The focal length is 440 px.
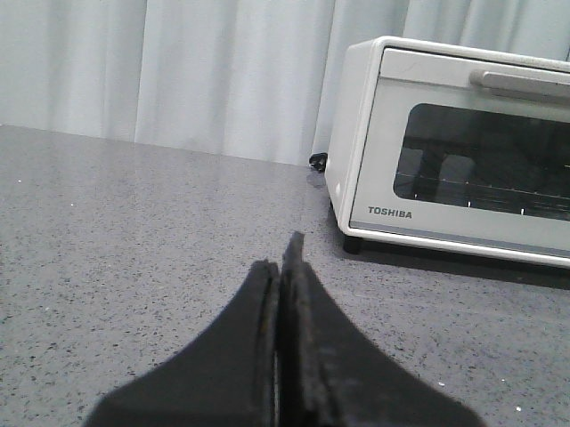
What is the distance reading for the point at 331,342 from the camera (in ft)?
0.254

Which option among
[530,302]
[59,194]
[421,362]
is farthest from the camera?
[59,194]

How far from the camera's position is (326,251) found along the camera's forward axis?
0.435m

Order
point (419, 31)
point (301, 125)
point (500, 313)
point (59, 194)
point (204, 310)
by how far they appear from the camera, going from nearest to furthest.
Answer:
point (204, 310) → point (500, 313) → point (59, 194) → point (419, 31) → point (301, 125)

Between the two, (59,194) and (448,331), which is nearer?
(448,331)

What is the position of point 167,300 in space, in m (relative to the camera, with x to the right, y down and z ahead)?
(-0.084, 0.076, 0.313)

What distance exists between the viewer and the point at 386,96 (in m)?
0.377

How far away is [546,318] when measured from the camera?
365mm

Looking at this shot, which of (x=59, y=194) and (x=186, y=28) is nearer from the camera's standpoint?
(x=59, y=194)

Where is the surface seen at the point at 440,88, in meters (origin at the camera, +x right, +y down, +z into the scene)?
(0.131, -0.090, 0.373)

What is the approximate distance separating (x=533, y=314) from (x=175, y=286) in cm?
29.4

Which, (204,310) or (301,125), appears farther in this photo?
(301,125)

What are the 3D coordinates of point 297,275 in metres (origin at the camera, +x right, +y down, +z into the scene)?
(0.003, 0.021, 0.110)

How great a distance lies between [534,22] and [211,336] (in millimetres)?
797

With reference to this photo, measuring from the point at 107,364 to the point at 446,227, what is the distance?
1.005ft

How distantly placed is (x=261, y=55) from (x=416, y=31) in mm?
254

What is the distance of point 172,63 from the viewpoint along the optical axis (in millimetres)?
742

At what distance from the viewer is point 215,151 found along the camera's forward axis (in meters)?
0.793

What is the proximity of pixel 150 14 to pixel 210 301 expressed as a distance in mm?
567

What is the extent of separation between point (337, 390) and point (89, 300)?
28.2cm

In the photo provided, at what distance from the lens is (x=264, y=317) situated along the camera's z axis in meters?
0.091

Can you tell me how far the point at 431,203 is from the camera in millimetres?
404

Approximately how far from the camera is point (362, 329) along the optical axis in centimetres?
31.1
